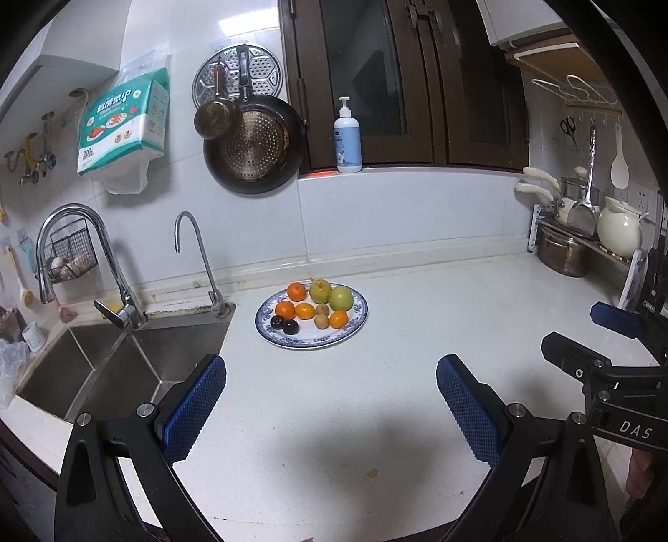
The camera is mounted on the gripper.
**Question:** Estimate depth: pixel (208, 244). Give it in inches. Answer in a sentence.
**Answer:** Along the camera's viewing axis, pixel (208, 244) is 22.3 in out.

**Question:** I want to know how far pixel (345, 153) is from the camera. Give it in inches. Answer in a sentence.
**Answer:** The estimated depth of pixel (345, 153) from the camera is 20.2 in.

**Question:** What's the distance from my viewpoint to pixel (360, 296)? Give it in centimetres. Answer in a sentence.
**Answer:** From the lens, pixel (360, 296) is about 50.8 cm away.

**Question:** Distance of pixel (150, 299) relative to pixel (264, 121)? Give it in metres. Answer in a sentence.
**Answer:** The estimated distance from pixel (150, 299) to pixel (264, 121) is 0.561 m.

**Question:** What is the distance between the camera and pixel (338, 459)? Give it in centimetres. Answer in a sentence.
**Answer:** The estimated depth of pixel (338, 459) from the camera is 23.1 cm.

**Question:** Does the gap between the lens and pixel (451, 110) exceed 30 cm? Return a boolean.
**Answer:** True

